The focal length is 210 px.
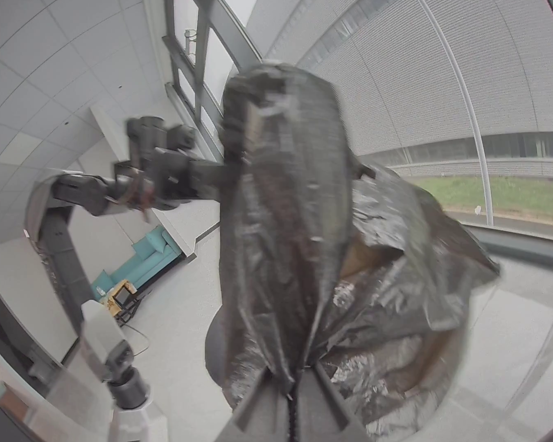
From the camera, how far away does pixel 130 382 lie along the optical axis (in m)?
0.319

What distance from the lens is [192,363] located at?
1.006 meters

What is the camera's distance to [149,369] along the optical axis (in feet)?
3.744

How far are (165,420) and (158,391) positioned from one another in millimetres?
931

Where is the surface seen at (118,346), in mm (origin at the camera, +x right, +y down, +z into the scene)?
(-324, 244, 325)

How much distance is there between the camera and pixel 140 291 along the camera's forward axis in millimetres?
2828

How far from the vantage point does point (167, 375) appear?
100.3 cm

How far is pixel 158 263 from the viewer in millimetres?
2892

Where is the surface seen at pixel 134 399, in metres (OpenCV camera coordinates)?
(-0.311, 0.367, 0.307)

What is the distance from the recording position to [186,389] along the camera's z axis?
2.754ft

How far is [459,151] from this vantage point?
58.3 centimetres

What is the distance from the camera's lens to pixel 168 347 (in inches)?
50.43

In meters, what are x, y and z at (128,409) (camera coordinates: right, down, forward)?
(-0.325, 0.388, 0.291)

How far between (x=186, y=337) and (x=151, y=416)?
111.2 cm
